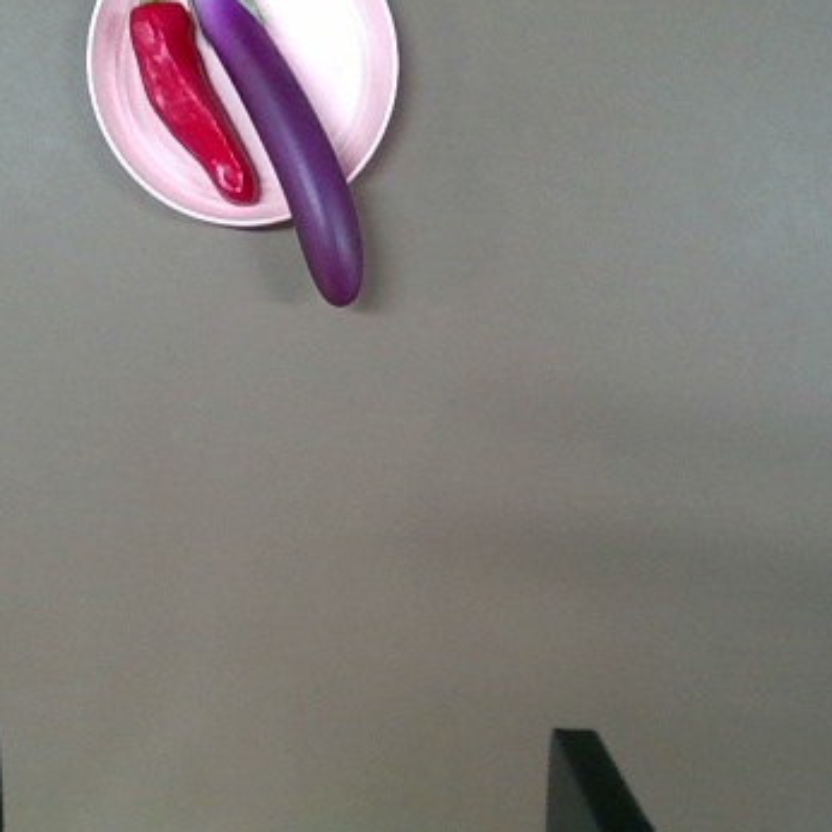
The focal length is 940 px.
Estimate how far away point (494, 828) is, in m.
0.722
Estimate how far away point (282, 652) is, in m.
0.697
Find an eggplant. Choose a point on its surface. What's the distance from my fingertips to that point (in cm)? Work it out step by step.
Where the fingertips would meet: pixel (276, 783), depth ≈ 16.4 cm
Eggplant: pixel (292, 133), depth ≈ 56.3 cm
Forward = object depth - fingertip depth = 56.3 - 16.4 = 39.9 cm
Right of the fingertips ≈ -1.5 cm
Down from the fingertips ≈ -24.2 cm
Straight-line distance = sqrt(forward^2 + right^2 + down^2) = sqrt(39.9^2 + (-1.5)^2 + (-24.2)^2) = 46.7 cm
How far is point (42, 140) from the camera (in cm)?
62.8
